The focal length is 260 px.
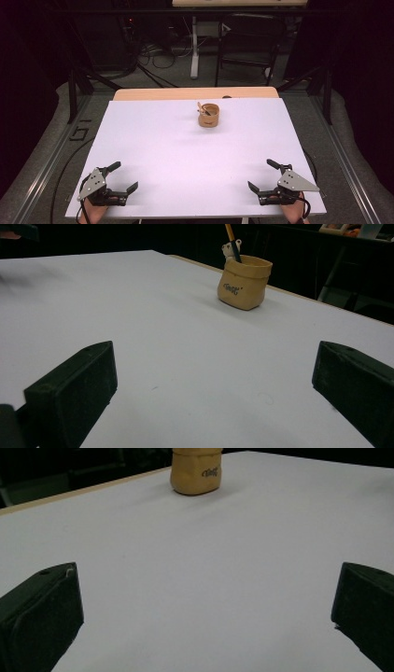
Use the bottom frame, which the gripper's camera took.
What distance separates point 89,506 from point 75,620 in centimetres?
33.6

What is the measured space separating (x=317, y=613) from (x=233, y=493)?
0.898ft

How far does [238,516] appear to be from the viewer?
13.45 inches

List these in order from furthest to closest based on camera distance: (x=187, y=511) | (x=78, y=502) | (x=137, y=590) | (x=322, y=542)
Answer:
(x=78, y=502), (x=187, y=511), (x=322, y=542), (x=137, y=590)

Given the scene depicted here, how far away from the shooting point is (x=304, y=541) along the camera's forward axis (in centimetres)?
28.2

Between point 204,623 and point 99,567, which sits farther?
point 99,567

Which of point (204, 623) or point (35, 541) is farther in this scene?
point (35, 541)

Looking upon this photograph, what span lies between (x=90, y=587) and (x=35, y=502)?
337 millimetres

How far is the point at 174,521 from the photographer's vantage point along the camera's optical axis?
332 millimetres

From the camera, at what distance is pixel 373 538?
0.938 ft

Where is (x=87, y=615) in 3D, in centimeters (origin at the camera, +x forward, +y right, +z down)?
(18.5, -8.1, 4.1)

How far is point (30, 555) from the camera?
0.260 metres

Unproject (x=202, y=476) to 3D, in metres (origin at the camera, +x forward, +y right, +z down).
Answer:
(0.395, 0.009, -0.127)

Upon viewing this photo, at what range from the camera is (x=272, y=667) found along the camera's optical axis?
0.149 metres

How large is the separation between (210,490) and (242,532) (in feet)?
0.479

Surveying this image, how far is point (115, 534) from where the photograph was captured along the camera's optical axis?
30.0 centimetres

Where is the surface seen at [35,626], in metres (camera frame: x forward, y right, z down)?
(0.062, -0.041, 0.017)

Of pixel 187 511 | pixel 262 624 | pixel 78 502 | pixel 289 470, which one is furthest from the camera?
pixel 289 470

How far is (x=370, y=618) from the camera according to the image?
0.255ft

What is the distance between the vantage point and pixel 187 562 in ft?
0.813

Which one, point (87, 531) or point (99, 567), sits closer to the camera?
point (99, 567)

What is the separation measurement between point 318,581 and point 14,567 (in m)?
0.280

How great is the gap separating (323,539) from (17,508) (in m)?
0.479
